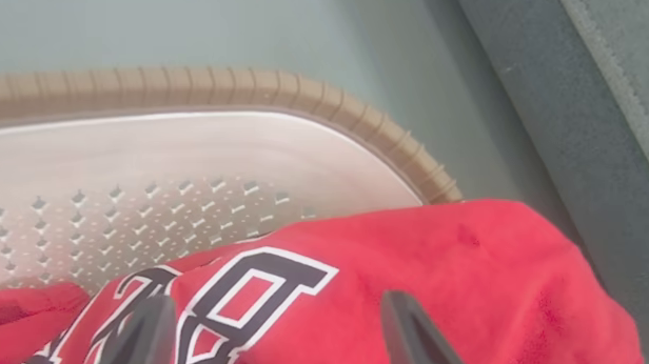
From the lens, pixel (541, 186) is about 37.1 cm away.
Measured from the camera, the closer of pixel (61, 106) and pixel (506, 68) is pixel (61, 106).
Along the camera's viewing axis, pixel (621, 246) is 31.5 cm out.
